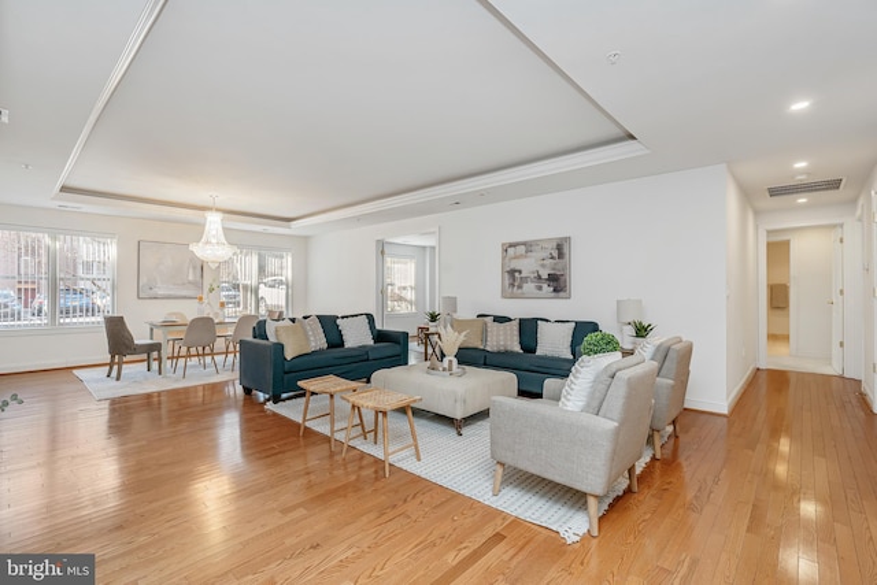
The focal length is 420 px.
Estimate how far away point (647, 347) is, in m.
3.067
